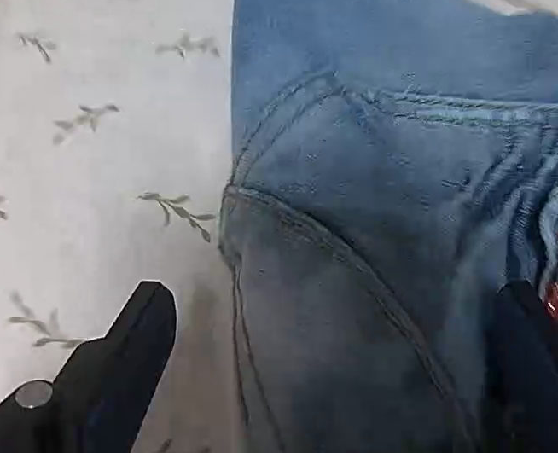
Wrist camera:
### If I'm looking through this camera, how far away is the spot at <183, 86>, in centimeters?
19.1 cm

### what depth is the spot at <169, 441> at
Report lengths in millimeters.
137 mm

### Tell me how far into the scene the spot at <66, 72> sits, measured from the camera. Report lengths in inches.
7.4 in

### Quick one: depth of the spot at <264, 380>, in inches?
4.2 in

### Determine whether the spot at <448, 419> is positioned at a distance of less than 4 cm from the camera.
No

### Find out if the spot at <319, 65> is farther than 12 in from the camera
No

